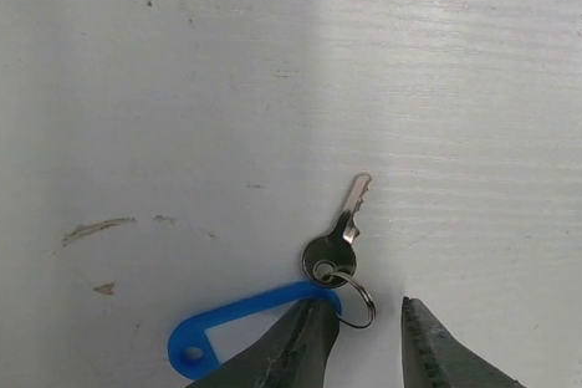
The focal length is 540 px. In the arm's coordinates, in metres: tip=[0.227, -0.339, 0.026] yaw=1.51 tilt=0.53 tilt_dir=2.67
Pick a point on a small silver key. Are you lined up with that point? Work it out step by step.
Small silver key: pixel (327, 258)
Where the gripper would land: (355, 297)
Gap right in the picture ≈ -0.008 m
Gap up in the picture ≈ 0.015 m
Picture right, in the arm's axes = (cos(yaw), sin(yaw)) = (cos(1.51), sin(1.51)) = (0.061, 0.998)
Picture up, in the arm's axes = (-sin(yaw), cos(yaw)) = (-0.998, 0.061)
Move = gap right × picture right + gap up × picture up = -0.008 × (0.061, 0.998) + 0.015 × (-0.998, 0.061) = (-0.015, -0.007) m
Target = tip + move = (0.227, -0.339) + (-0.015, -0.007) = (0.212, -0.346) m
Length of the move = √((-0.015)² + (-0.007)²) = 0.017 m
Lined up (within 0.02 m)? 0.017 < 0.02, so yes
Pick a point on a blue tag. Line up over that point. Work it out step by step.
Blue tag: pixel (193, 357)
Where the gripper would land: (355, 297)
Gap right in the picture ≈ -0.046 m
Gap up in the picture ≈ -0.013 m
Picture right, in the arm's axes = (cos(yaw), sin(yaw)) = (cos(1.51), sin(1.51)) = (0.061, 0.998)
Picture up, in the arm's axes = (-sin(yaw), cos(yaw)) = (-0.998, 0.061)
Move = gap right × picture right + gap up × picture up = -0.046 × (0.061, 0.998) + (-0.013) × (-0.998, 0.061) = (0.010, -0.047) m
Target = tip + move = (0.227, -0.339) + (0.010, -0.047) = (0.237, -0.386) m
Length of the move = √(0.010² + (-0.047)²) = 0.048 m
Lined up already (within 0.02 m)? 0.048 ≥ 0.02, so no
